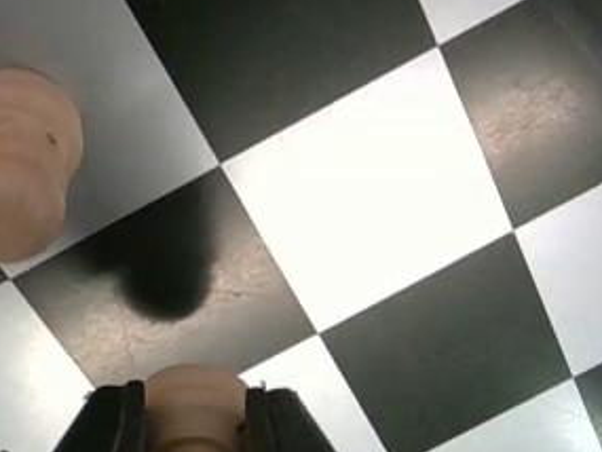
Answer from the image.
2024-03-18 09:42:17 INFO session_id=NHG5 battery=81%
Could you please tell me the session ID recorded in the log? The session ID recorded in the log is NHG5.
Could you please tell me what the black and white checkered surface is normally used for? It is normally used for playing board games such as chess or checkers.
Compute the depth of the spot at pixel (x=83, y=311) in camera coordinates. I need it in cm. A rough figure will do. 11
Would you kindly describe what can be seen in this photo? The photo looks down on a board of black and white squares, set at an angle. A rounded tan piece is at the left edge, and another tan piece is at the bottom between two dark gripper fingers. Some of the dark squares show shiny reflections, and one has a dark shadow or reflection on it.
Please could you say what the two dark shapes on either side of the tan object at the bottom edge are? Gripper fingers
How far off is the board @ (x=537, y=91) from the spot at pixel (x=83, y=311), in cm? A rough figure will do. 7
